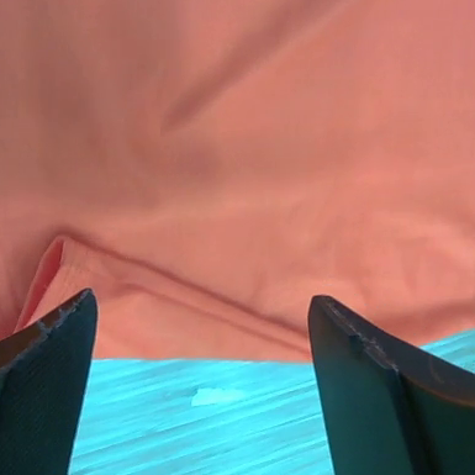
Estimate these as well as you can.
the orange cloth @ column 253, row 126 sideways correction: 20 mm right
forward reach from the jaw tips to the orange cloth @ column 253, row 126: 88 mm
